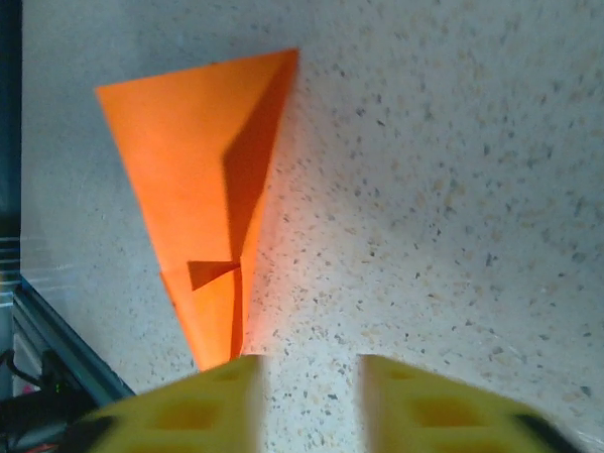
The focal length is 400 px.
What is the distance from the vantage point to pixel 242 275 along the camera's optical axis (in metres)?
0.220

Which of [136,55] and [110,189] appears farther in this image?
[110,189]

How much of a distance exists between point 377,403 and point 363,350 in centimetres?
10.6

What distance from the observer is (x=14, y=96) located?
609 mm

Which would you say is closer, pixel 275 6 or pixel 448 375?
pixel 448 375

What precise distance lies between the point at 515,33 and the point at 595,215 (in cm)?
6.4

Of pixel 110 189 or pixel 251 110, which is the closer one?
pixel 251 110

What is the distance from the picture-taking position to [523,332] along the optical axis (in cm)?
12.8

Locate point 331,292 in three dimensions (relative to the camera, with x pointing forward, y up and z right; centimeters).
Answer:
(18.4, -3.1, 1.4)

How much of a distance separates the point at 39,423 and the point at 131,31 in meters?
0.386

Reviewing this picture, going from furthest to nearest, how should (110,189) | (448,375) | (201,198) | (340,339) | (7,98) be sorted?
(7,98) → (110,189) → (201,198) → (340,339) → (448,375)

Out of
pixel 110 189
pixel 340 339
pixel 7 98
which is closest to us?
pixel 340 339

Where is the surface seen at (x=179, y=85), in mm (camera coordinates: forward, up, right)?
(182, 65, -56)

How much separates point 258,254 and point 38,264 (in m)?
0.468

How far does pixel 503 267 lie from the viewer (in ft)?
0.433

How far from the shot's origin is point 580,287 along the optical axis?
0.384ft

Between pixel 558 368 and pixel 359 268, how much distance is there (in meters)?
0.080

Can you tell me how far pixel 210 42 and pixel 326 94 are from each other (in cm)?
10.8

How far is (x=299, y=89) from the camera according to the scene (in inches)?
7.69

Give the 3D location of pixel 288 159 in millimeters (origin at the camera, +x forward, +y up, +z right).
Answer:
(202, 34, -7)

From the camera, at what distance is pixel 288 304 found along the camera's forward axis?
20.4cm

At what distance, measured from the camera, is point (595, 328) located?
4.52 inches

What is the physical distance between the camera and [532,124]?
12.5 cm
